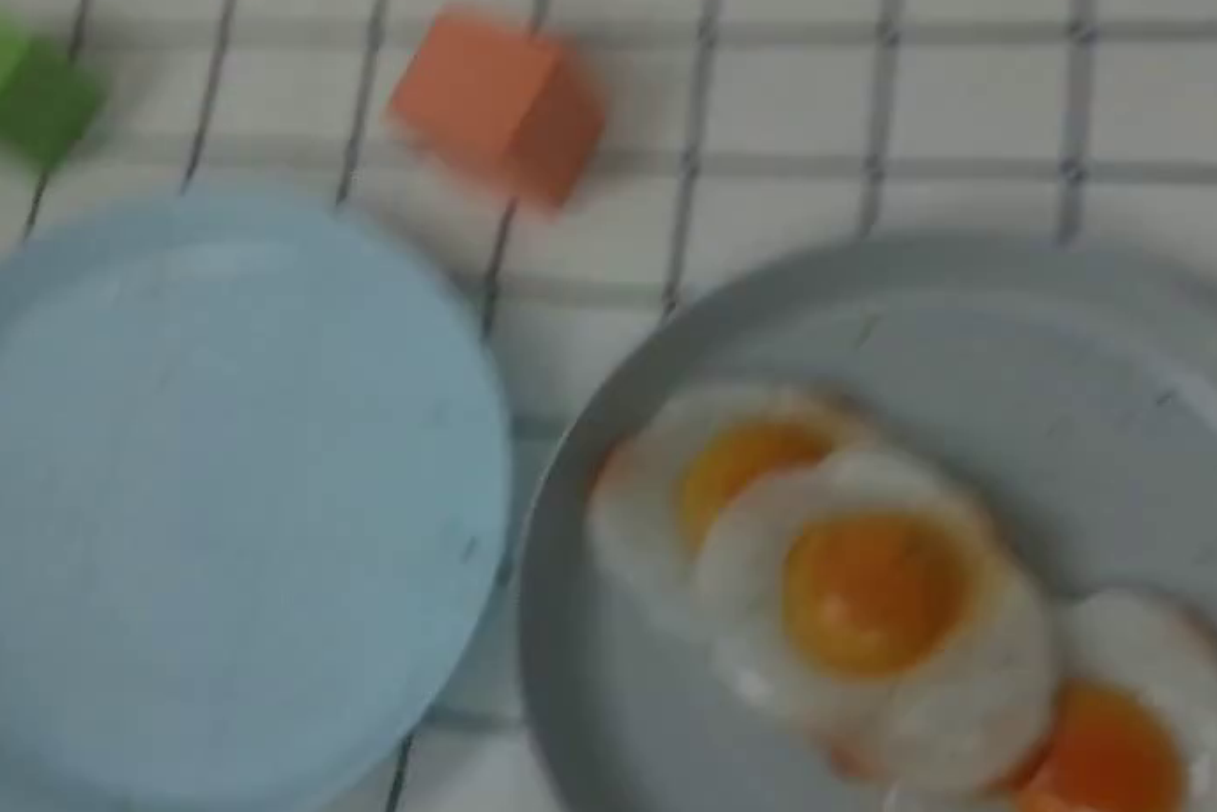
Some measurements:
If a printed copy of the photo were rotated by 180 degrees once, where would the light-blue plate at (x=174, y=512) be, left or right? right
Swinging the camera right or left would put the light-blue plate at (x=174, y=512) farther from the centre of view. Which is it? right
If the wrist turned the camera toward the grey plate at (x=1032, y=358), would it be turning left or right? right
